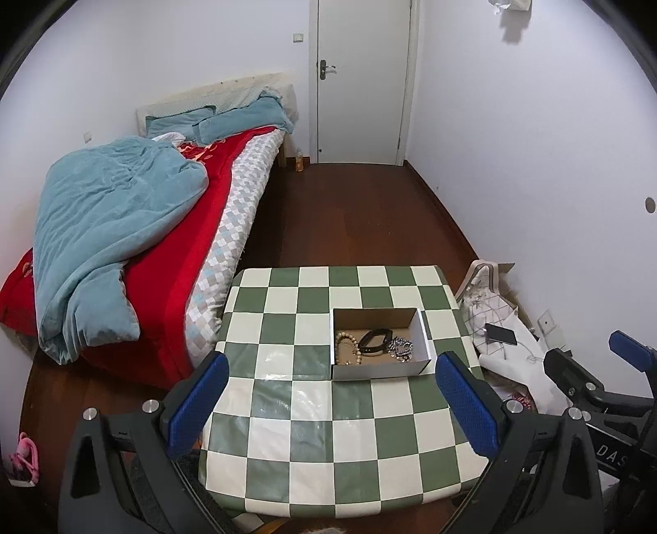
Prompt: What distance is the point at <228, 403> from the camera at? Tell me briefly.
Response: Measured from the camera, the point at <228, 403> is 407 mm away.

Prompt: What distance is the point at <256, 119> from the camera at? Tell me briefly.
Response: Measured from the camera, the point at <256, 119> is 1581 mm away.

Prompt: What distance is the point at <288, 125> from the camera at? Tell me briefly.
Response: Measured from the camera, the point at <288, 125> is 1708 mm away.

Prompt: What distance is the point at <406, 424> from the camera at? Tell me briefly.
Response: Measured from the camera, the point at <406, 424> is 389 mm away.

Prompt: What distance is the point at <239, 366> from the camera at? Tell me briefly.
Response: Measured from the camera, the point at <239, 366> is 464 mm away.

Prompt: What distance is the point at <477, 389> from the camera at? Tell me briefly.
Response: Measured from the camera, the point at <477, 389> is 78 mm away.

